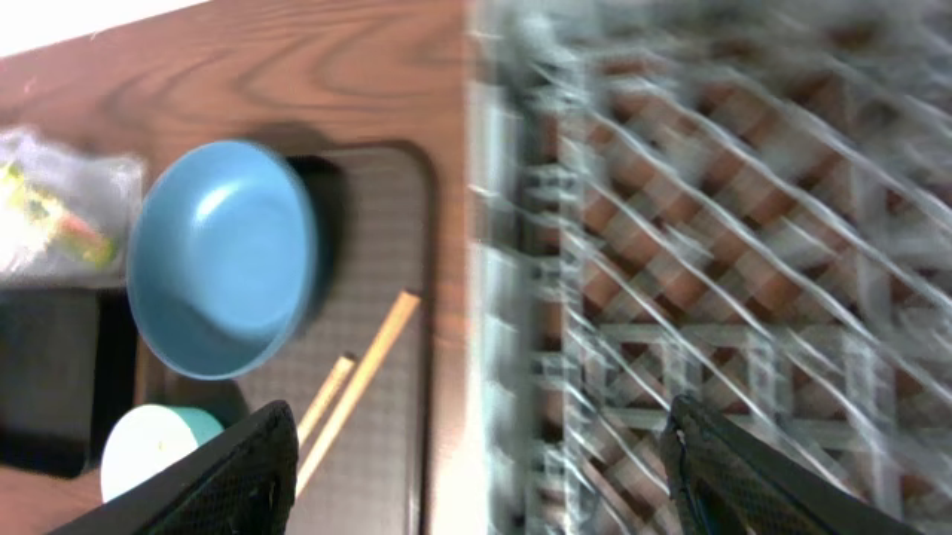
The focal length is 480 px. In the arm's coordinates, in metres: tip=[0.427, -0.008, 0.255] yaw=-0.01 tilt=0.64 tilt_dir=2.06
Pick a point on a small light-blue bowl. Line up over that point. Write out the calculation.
Small light-blue bowl: at (226, 235)
Spot straight below the gripper: (594, 359)
Gap right in the image ≈ -0.336 m
Gap up in the image ≈ 0.105 m
Image right, in the arm's axes = (cos(yaw), sin(yaw)) = (cos(-0.01), sin(-0.01)) = (1.000, -0.010)
Image up, in the arm's axes = (-sin(yaw), cos(yaw)) = (0.010, 1.000)
Move = gap right × image right + gap up × image up = -0.336 × (1.000, -0.010) + 0.105 × (0.010, 1.000) = (-0.335, 0.108) m
Target = tip + move = (0.427, -0.008) + (-0.335, 0.108) = (0.092, 0.100) m
Length of the move = √((-0.335)² + 0.108²) = 0.352 m
Already lined up (within 0.02 m)? 0.352 ≥ 0.02, so no
